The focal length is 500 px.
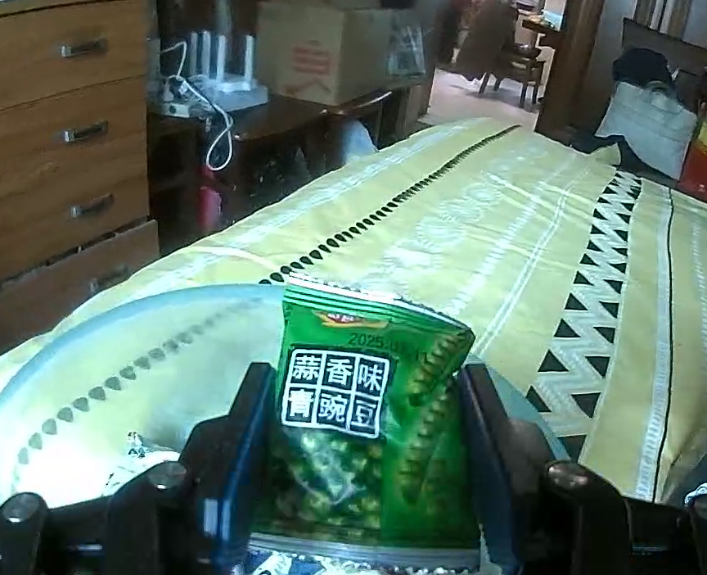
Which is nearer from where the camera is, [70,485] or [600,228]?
[70,485]

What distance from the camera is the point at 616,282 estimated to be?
0.715m

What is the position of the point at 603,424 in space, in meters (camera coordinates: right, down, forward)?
(0.262, 0.148, 0.471)

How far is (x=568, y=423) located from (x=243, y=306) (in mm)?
343

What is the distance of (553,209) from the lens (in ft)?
2.888

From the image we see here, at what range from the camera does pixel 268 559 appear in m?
0.254

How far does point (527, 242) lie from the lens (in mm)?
752

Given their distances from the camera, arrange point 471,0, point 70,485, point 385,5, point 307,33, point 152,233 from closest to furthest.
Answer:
point 70,485, point 152,233, point 307,33, point 385,5, point 471,0

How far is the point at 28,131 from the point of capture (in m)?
0.787

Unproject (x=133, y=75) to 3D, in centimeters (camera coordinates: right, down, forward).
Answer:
(-47.6, -44.9, 94.3)

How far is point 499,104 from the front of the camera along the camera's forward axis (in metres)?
3.674

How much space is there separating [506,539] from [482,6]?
14.496ft

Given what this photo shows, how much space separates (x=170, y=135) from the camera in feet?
4.367

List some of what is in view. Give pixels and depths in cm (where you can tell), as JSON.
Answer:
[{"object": "yellow patterned cover", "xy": [532, 230], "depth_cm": 79.3}, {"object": "green pea snack packet", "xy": [360, 435], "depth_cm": 10.3}, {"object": "clear glass bowl", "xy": [41, 394]}]

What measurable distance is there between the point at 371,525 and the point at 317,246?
0.550 m

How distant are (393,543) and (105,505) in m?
0.056

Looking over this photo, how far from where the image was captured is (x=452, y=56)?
407.2 centimetres

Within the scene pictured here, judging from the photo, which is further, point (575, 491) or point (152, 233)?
point (152, 233)
